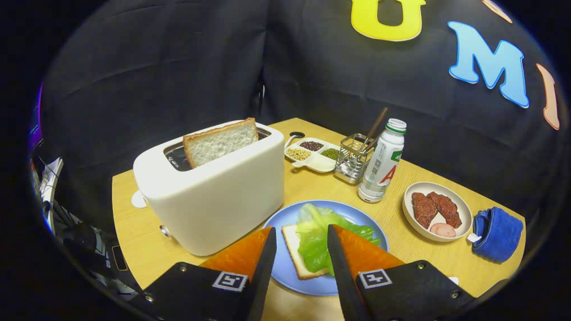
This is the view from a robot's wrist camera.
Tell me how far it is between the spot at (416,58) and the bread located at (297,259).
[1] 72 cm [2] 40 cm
[1]
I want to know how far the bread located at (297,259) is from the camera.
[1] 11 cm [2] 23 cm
[2]
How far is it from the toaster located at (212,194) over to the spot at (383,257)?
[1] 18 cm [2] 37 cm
[1]
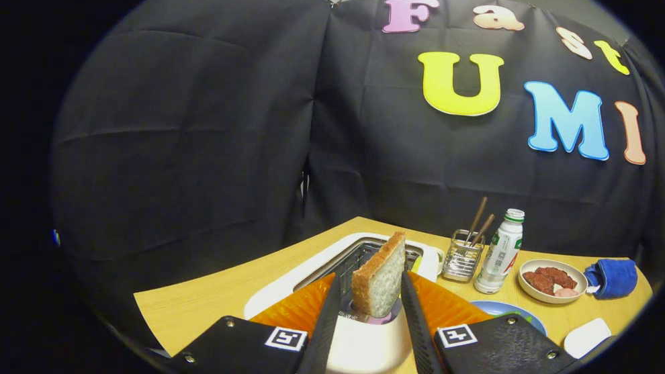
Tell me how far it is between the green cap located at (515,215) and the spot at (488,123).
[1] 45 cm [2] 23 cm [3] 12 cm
[1]
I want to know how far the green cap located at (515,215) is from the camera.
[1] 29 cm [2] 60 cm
[1]
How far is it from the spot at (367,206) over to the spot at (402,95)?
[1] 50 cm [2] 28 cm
[1]
